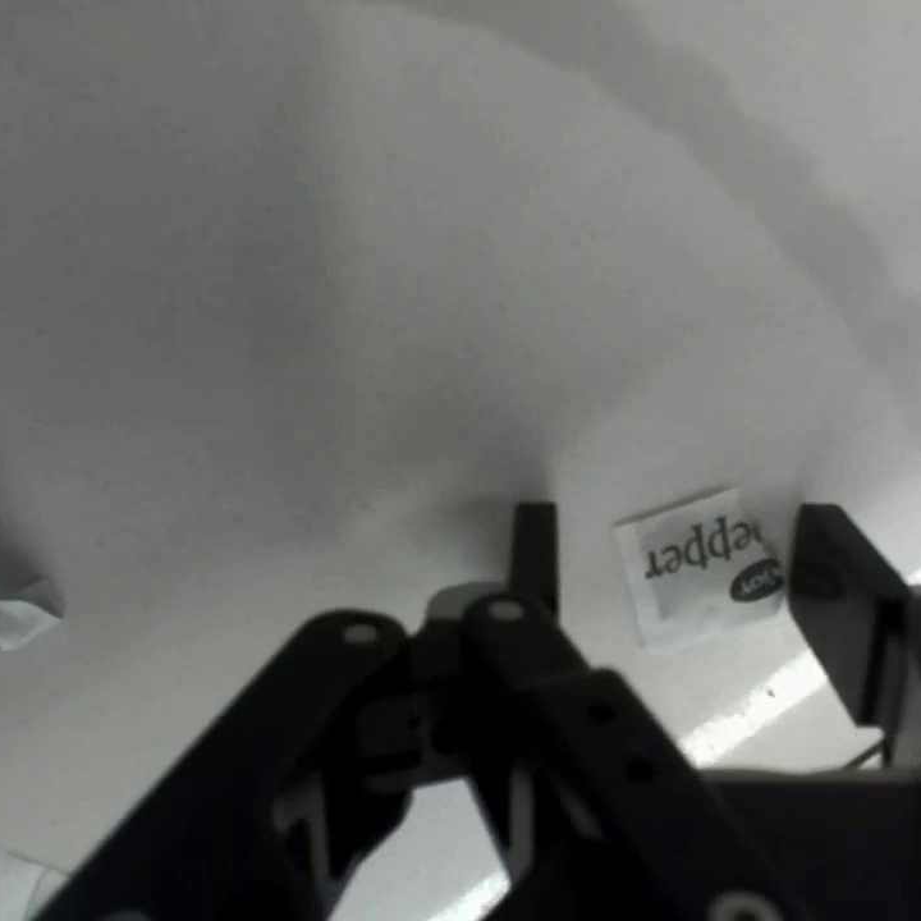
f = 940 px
Compute the depth of the small white pepper packet in camera coordinates. Measure in inches. Round it. 7 in.
Check whether the width of the small white pepper packet is under 2 in. Yep.
